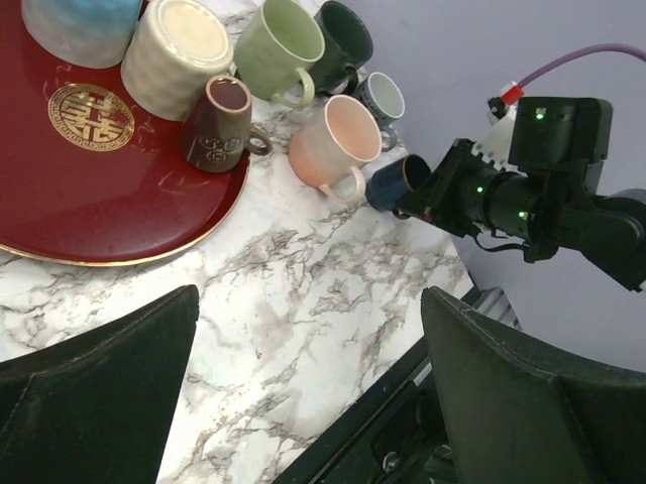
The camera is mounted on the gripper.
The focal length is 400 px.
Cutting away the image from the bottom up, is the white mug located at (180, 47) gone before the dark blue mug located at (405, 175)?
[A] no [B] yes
A
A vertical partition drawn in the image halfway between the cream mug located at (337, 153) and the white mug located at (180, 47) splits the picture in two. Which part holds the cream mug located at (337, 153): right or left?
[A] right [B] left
A
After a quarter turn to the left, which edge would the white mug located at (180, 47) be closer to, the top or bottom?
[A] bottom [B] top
A
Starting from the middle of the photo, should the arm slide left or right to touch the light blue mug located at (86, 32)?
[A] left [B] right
A
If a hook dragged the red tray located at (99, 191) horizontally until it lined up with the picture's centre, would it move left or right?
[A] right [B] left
A
